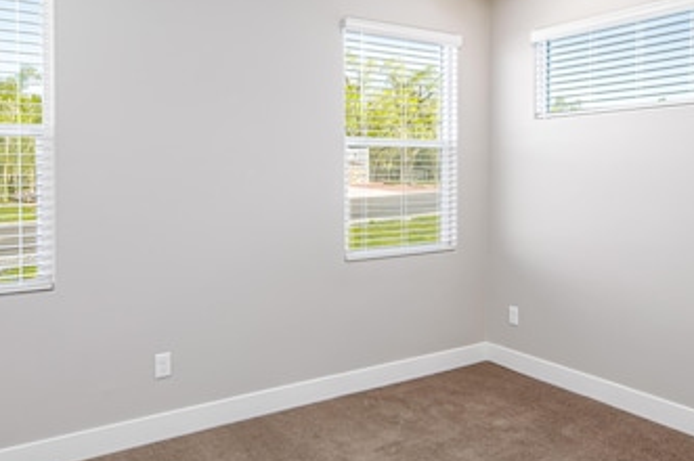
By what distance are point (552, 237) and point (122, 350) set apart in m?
2.58

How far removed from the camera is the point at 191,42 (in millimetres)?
3235

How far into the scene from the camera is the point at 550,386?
3966mm

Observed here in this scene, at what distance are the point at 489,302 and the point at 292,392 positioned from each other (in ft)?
5.23

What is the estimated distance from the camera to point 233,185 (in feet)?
11.3

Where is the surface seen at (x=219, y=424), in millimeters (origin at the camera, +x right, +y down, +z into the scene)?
(-667, 1014, 3470)

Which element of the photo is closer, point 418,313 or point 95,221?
point 95,221

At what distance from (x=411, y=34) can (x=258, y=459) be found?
8.61 feet

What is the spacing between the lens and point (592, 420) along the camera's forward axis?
3437mm

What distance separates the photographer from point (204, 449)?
10.5ft

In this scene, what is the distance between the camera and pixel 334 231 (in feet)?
12.4

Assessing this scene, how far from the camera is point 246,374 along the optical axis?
3564mm

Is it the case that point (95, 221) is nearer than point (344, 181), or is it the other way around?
point (95, 221)

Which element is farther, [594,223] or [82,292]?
[594,223]

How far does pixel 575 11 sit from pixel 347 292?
222cm

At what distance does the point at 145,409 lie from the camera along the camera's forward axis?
3.29 metres

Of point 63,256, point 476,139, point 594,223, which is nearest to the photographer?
point 63,256

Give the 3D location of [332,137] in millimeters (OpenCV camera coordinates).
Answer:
(-81, -566, 3733)

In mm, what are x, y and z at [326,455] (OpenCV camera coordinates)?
(-90, 1064, 3106)

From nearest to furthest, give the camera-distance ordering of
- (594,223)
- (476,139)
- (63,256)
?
(63,256) < (594,223) < (476,139)

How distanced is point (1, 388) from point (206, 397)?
0.96 meters

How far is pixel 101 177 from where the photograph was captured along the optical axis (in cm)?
307

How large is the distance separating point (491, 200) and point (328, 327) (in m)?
1.51
